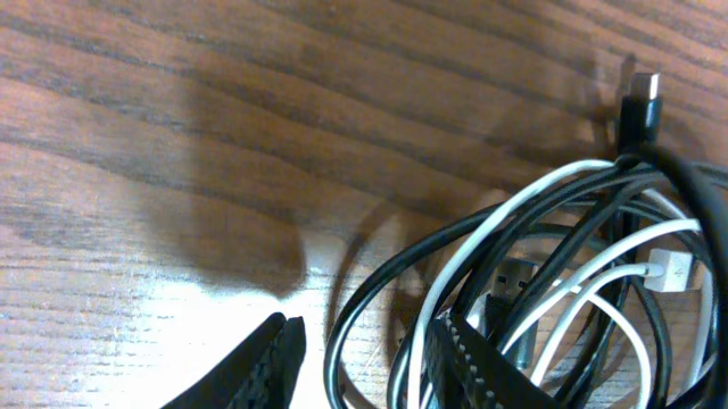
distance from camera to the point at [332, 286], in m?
0.110
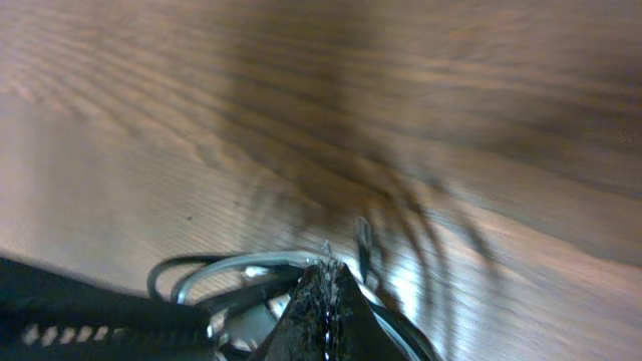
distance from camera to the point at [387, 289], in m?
0.167
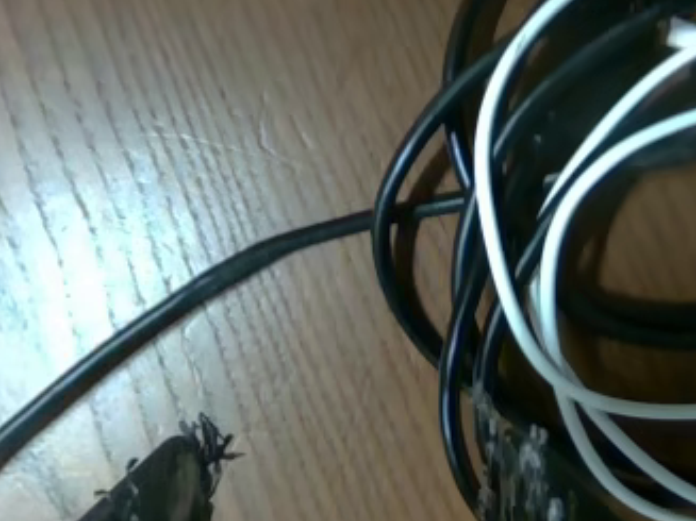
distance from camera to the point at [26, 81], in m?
0.173
